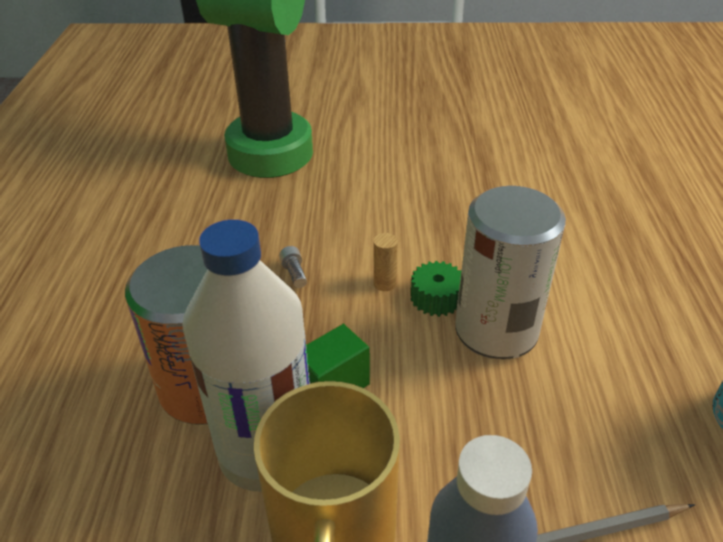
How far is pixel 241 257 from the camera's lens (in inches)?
13.43

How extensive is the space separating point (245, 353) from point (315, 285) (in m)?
0.237

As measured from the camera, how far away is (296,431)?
1.341 feet

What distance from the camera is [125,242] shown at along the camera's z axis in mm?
642

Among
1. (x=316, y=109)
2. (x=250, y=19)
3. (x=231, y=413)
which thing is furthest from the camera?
(x=316, y=109)

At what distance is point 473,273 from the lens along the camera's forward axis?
48.6cm

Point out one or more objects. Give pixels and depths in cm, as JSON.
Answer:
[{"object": "bottle", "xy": [242, 343], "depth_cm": 36.0}, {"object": "gear", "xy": [436, 288], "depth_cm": 55.7}]

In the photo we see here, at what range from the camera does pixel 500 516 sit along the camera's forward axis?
288 mm

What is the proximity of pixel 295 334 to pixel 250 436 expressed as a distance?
75mm

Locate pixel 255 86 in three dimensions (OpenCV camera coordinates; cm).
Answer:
(-10.3, -18.0, 66.8)

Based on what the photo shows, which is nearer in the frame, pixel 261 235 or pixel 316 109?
pixel 261 235

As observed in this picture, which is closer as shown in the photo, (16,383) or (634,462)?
(634,462)

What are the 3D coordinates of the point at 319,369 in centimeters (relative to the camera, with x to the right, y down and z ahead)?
(-2.9, 6.7, 46.7)

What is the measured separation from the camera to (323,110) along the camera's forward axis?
2.714ft

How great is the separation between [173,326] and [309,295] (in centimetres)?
18.3

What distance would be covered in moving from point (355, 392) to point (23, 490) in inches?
9.38

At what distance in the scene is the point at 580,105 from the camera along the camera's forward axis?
83.0 centimetres

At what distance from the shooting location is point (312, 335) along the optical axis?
55.1 centimetres
